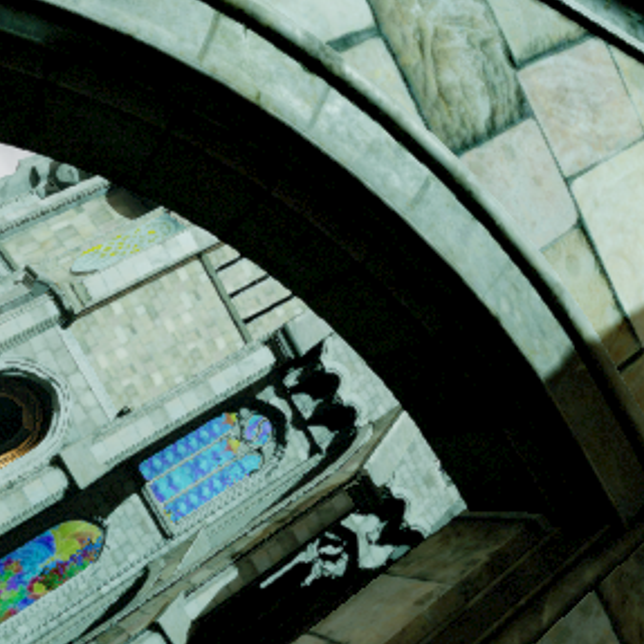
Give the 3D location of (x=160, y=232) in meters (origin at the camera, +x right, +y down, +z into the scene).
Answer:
(-5.34, -2.74, 23.61)

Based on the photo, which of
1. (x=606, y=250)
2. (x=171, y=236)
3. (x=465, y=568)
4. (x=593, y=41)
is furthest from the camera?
(x=171, y=236)

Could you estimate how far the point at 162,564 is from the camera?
19.5 meters

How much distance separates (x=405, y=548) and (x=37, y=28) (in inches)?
945

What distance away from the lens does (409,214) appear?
8.75 ft

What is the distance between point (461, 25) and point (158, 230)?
70.9 feet

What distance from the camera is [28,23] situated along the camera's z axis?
2215mm

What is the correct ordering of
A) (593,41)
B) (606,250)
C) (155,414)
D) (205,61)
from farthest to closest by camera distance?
(155,414), (593,41), (606,250), (205,61)

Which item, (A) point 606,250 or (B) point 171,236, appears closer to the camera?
(A) point 606,250

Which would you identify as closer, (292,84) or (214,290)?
(292,84)

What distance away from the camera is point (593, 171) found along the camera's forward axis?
3183 millimetres

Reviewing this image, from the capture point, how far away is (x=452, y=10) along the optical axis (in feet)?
9.80

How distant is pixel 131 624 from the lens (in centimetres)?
1541

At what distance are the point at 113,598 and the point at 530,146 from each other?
776 inches

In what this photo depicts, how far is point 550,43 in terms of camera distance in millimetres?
3210

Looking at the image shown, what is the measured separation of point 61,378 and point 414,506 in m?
12.3

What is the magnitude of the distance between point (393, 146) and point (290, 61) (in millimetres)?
451

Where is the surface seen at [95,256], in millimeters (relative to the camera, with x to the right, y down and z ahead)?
(-7218, -1934, 22557)

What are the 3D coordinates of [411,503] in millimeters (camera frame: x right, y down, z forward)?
(2935, 6249, 24150)

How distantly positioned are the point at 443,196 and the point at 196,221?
0.92 m

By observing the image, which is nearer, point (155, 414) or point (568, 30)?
point (568, 30)

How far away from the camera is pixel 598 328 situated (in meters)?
3.02

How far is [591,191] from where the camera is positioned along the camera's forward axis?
3.15 metres
